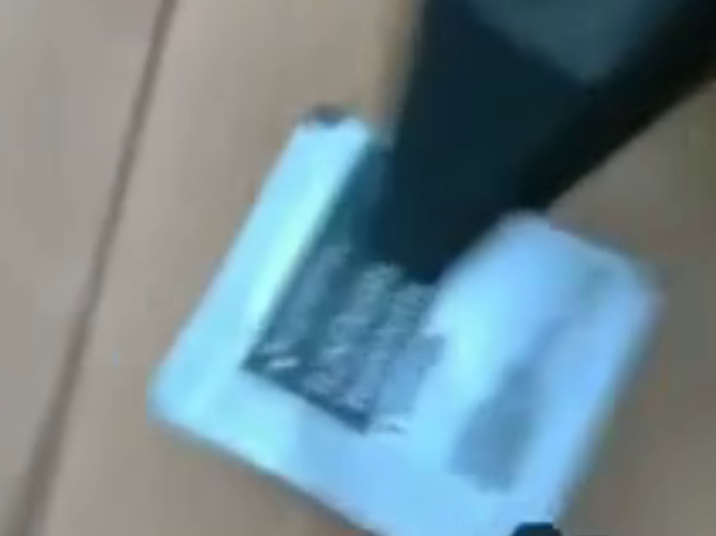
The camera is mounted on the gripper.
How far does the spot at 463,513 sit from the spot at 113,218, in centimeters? The distance from the spot at 113,218 to the spot at 463,513 is 6.7 centimeters.
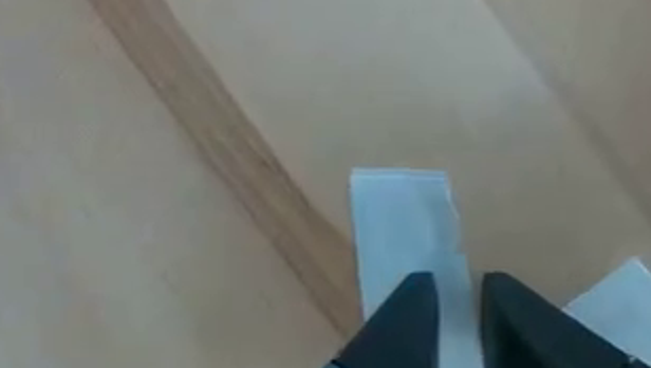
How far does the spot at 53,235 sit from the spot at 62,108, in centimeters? The distance from the spot at 62,108 to the spot at 53,235 is 2.6 centimeters.
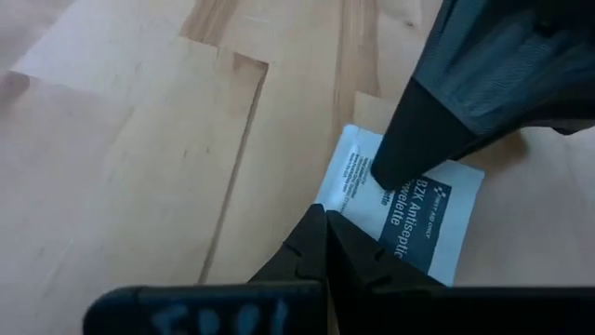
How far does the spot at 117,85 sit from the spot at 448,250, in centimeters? The distance from the spot at 448,250 to the spot at 117,85 is 11.8 centimeters.
